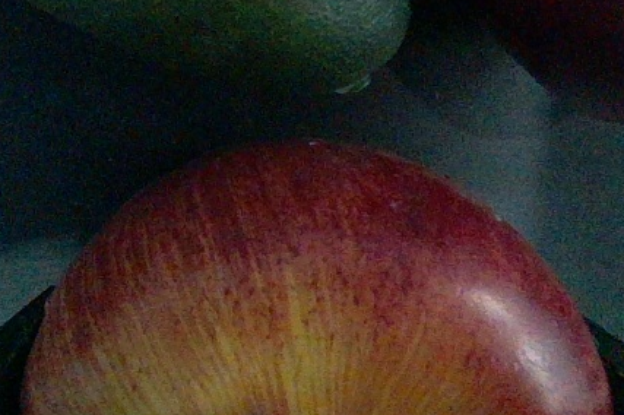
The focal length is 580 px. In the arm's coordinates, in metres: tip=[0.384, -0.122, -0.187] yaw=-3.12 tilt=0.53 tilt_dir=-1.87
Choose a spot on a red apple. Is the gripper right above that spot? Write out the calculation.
Red apple: pixel (309, 322)
Where the gripper would land: (295, 311)
Offset right in the picture ≈ -0.009 m, ignoring height (the point only appears right of the landing spot because of the viewpoint)
Offset up in the picture ≈ 0.008 m
Picture right, in the arm's axes = (cos(yaw), sin(yaw)) = (cos(-3.12), sin(-3.12)) = (-1.000, -0.022)
Picture up, in the arm's axes = (-sin(yaw), cos(yaw)) = (0.022, -1.000)
Move = offset right · picture right + offset up · picture up = -0.009 · (-1.000, -0.022) + 0.008 · (0.022, -1.000) = (0.009, -0.008) m
Goal = tip + move = (0.384, -0.122) + (0.009, -0.008) = (0.393, -0.130) m
Distance to move = √(0.009² + (-0.008)²) = 0.012 m
Lined up (within 0.02 m)? 0.012 < 0.02, so yes
